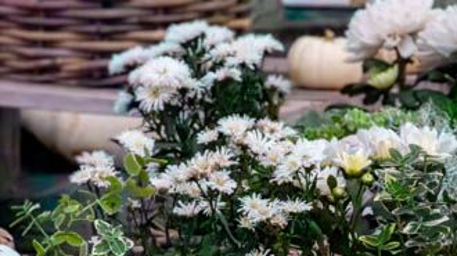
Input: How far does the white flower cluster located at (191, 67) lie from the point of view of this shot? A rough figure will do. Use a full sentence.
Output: The camera is separated from the white flower cluster located at (191, 67) by 2.61 m.
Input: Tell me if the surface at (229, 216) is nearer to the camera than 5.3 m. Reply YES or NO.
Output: YES
